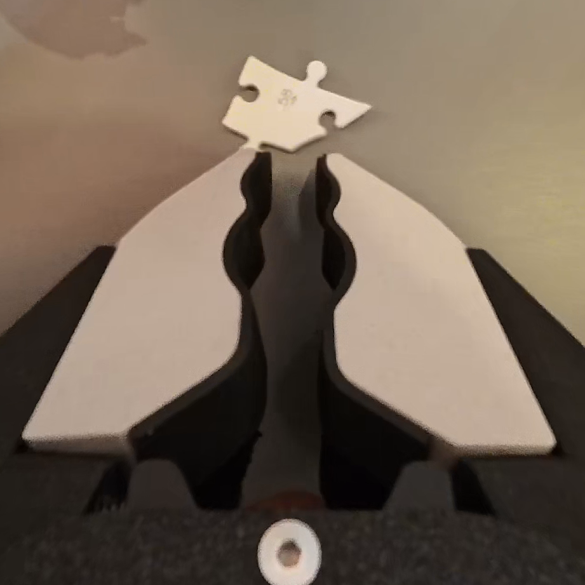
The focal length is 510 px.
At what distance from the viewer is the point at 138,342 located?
0.255 feet

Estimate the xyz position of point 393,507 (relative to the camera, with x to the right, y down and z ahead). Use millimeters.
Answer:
(11, 22, 62)

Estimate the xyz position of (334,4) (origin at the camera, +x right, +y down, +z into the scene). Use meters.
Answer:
(0.013, -0.090, 0.144)

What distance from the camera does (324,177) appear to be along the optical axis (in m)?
0.12

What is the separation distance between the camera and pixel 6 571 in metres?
0.05

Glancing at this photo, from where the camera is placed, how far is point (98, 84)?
0.521 ft

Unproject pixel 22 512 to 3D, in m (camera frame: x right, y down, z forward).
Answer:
(-0.029, 0.022, 0.061)

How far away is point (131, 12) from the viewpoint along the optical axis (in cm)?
15.7

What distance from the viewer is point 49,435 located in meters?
0.07

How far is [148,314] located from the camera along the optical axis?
8.1 centimetres

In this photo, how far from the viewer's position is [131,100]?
15.7cm

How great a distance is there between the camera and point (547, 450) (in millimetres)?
67
